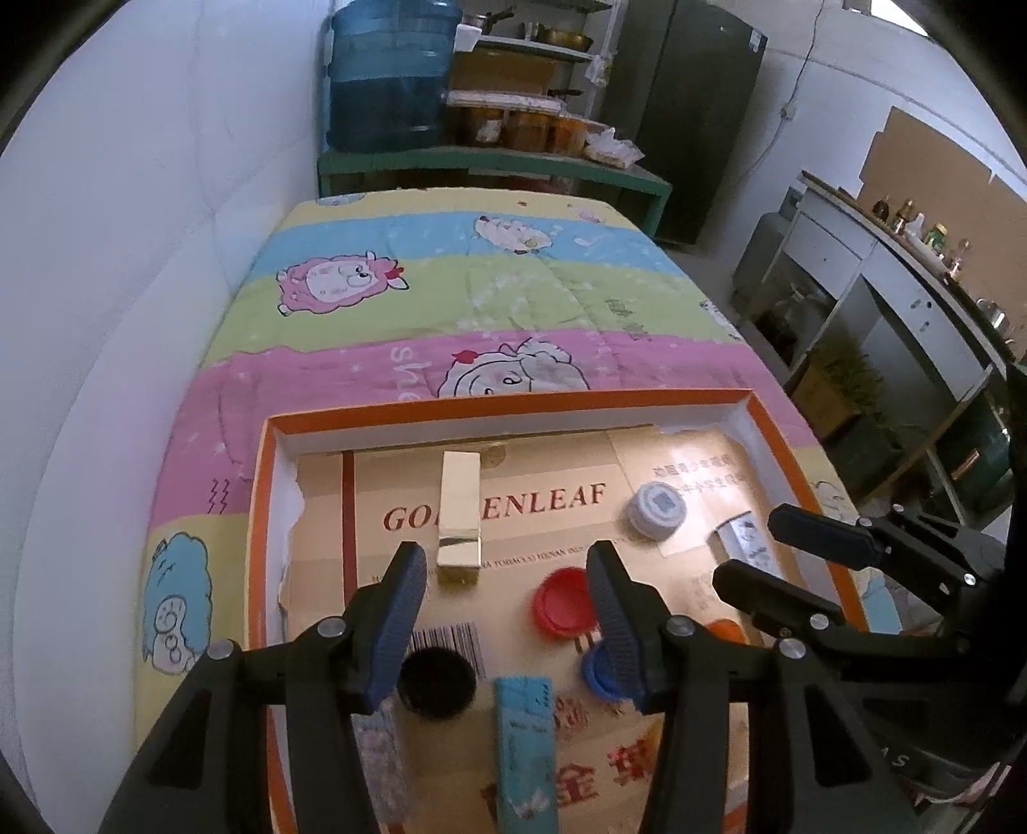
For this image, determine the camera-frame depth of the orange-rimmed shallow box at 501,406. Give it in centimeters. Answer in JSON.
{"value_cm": 19.8}
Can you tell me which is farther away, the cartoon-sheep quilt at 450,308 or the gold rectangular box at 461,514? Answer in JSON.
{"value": "cartoon-sheep quilt"}
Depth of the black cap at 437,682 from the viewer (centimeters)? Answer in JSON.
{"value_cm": 12.6}
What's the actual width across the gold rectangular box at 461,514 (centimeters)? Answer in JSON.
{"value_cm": 1.8}
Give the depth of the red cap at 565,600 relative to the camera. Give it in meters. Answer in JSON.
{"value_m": 0.156}
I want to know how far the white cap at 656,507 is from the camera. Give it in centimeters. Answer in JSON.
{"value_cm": 18.7}
